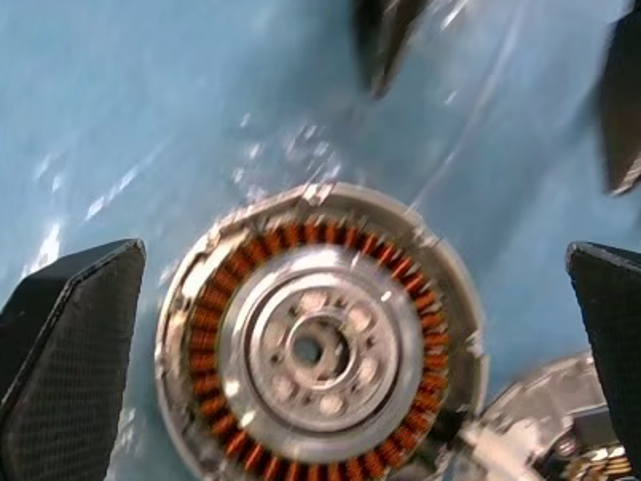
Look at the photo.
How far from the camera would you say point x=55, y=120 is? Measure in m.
0.203 metres.

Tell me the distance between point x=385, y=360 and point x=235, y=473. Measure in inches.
2.1 inches.

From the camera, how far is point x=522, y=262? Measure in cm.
23.9 centimetres.

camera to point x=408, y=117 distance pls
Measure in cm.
23.6 centimetres.

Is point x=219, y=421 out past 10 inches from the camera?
No.

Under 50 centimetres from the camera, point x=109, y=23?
Yes.

